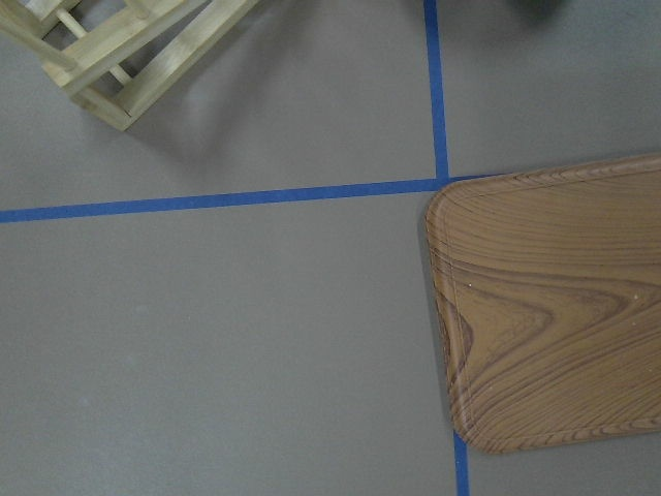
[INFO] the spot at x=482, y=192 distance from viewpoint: 0.38m.
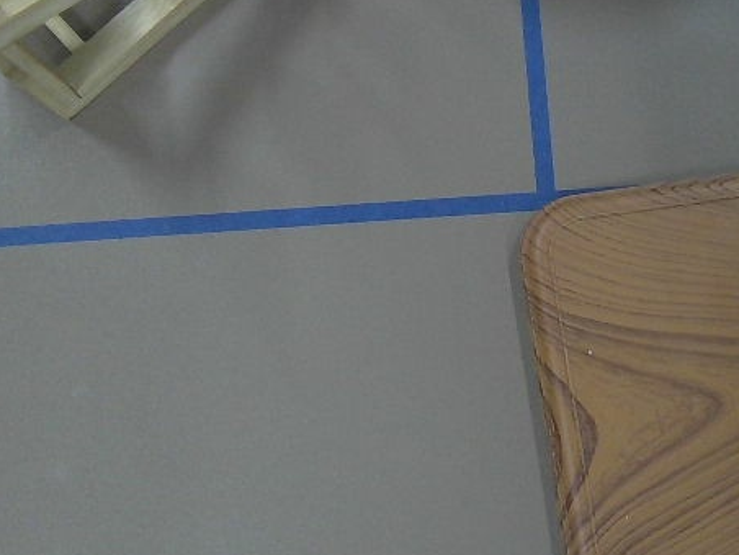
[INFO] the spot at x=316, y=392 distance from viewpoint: 0.40m.
